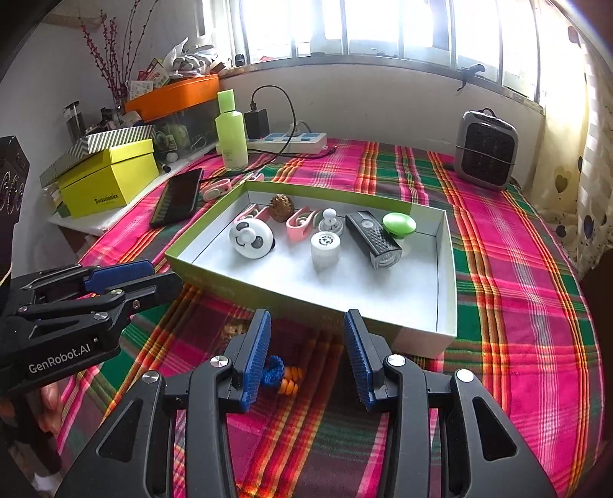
Question: For this image, determine the depth of the point at column 389, row 300. A rough figure will do.
Answer: 18 centimetres

Question: I'd like the distance from the camera to the point at column 376, row 199. A rough figure will do.
Answer: 23 centimetres

Question: Hey, which is nearer the camera, the point at column 333, row 104 or the point at column 262, row 191?
Answer: The point at column 262, row 191

Question: Compare the depth of the point at column 441, row 313 and the point at column 456, row 195; which is closer to the camera?
Answer: The point at column 441, row 313

Question: What is the distance between the camera and the point at column 350, row 158? A rough figure will do.
Answer: 41 centimetres

Question: Calculate the distance from the point at column 441, row 313 to the point at column 333, row 104. A rough figure will do.
Answer: 57 centimetres

